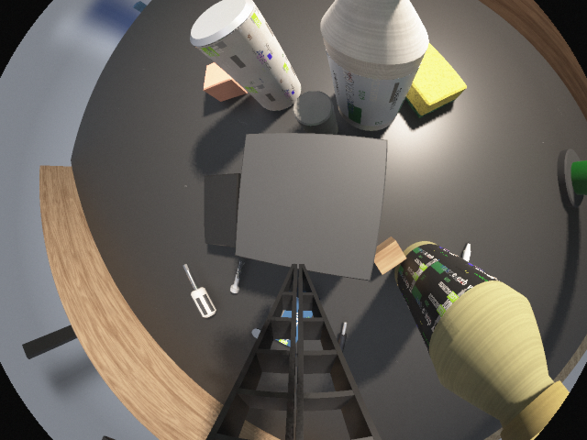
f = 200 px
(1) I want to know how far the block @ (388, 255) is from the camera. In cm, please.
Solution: roughly 17.2 cm
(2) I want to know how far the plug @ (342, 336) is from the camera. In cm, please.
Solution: roughly 20.4 cm
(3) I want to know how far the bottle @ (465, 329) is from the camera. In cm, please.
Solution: roughly 5.6 cm
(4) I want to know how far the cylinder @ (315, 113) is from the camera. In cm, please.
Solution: roughly 14.5 cm
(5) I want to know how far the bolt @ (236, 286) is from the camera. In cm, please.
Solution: roughly 23.8 cm
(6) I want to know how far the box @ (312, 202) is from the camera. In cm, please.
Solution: roughly 11.9 cm
